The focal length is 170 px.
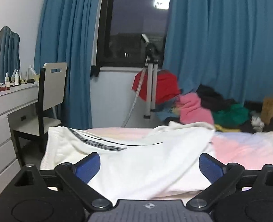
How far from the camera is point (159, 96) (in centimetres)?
155.0

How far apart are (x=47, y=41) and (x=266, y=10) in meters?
2.824

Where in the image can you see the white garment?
[144,160]

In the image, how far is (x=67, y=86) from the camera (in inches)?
75.47

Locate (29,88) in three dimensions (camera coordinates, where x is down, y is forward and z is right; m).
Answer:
(-0.202, 1.281, -0.955)

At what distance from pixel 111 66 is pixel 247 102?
172.4cm

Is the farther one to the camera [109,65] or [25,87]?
[109,65]

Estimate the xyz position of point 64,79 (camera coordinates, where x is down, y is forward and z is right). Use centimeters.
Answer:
(-30.1, 147.2, -67.7)

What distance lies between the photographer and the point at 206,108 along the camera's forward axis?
153.8 centimetres

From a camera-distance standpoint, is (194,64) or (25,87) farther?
(194,64)

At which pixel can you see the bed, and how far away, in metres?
[260,149], 0.580 metres

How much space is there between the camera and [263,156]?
20.80 inches

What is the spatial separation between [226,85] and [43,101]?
74.49 inches

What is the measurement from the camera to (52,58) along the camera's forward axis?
6.111 ft

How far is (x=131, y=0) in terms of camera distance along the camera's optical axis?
1.790 metres

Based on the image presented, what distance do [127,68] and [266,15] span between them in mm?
1942

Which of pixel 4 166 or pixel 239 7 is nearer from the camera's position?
pixel 4 166

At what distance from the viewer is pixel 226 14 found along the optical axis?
4.810 feet

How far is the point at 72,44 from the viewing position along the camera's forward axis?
1.793 meters
